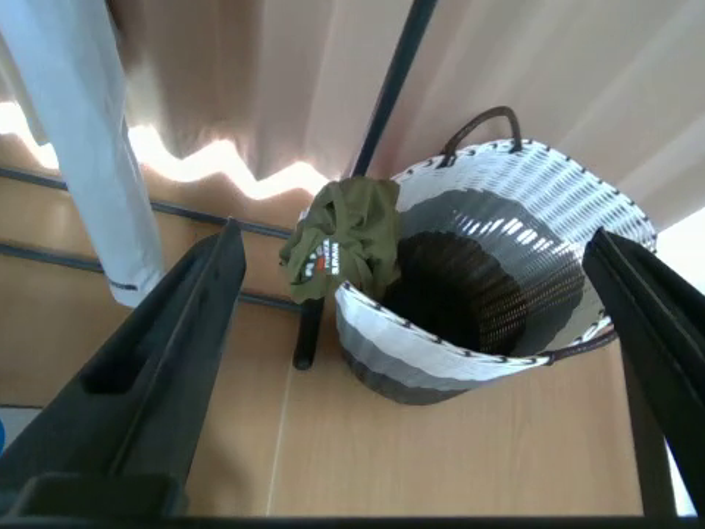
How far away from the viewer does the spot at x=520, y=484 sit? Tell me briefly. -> Roughly 92.4 cm.
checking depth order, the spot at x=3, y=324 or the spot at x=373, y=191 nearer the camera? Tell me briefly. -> Going with the spot at x=373, y=191.
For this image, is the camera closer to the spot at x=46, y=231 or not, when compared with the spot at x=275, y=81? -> no
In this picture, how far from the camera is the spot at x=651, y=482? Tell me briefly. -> The spot at x=651, y=482 sits about 94.2 cm away.
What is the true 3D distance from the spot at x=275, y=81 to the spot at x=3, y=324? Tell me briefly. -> Estimated: 61.5 cm.
